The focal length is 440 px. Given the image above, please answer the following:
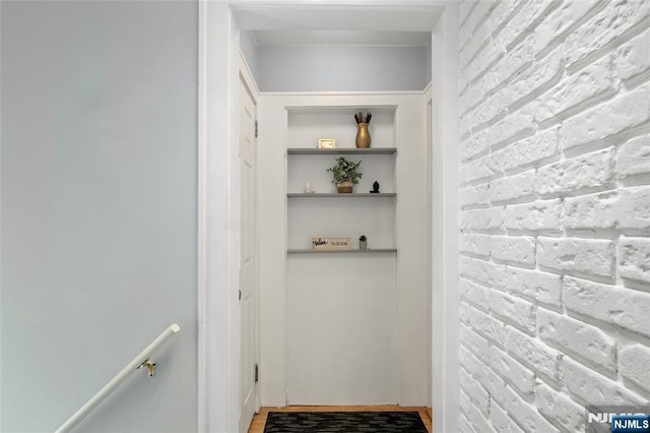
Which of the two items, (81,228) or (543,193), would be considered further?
(81,228)

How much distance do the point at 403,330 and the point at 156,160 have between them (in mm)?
2090

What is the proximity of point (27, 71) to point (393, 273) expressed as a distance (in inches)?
93.1

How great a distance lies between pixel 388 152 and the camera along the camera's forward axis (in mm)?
3170

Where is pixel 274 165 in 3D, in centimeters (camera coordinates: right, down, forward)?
(-34, -35, 303)

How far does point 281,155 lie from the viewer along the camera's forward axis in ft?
9.95

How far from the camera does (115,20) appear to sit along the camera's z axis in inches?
63.9

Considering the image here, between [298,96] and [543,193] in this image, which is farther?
[298,96]

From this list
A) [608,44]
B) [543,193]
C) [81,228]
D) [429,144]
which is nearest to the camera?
[608,44]

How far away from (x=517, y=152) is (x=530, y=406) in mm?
642

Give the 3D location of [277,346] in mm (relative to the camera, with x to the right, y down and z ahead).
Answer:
(-325, 890, 3037)

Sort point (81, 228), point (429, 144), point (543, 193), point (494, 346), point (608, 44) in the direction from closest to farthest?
point (608, 44), point (543, 193), point (494, 346), point (81, 228), point (429, 144)

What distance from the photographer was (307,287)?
313 cm

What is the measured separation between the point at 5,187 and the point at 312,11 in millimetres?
1305

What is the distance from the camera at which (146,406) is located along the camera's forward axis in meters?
1.61

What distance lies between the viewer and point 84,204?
1.61 meters

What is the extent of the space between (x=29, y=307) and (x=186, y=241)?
2.04 feet

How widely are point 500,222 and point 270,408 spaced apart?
2358 millimetres

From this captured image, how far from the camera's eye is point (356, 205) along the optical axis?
3182 millimetres

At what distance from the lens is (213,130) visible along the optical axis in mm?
1624

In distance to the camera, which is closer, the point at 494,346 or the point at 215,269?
the point at 494,346

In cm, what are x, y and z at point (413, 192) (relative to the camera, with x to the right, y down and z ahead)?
(61, -16, 303)

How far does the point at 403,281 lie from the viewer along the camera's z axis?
9.98 feet
